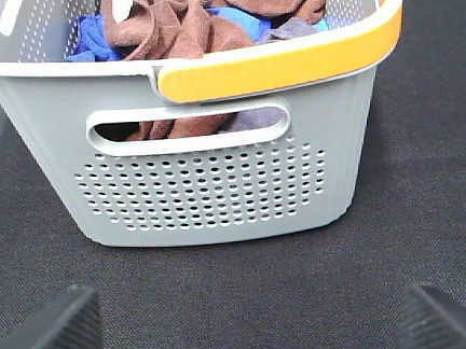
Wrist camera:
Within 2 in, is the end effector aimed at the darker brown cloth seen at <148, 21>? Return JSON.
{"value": false}

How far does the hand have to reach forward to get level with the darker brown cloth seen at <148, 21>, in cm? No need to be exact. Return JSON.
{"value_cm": 35}

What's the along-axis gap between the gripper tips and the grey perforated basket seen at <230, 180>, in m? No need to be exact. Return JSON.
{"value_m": 0.23}

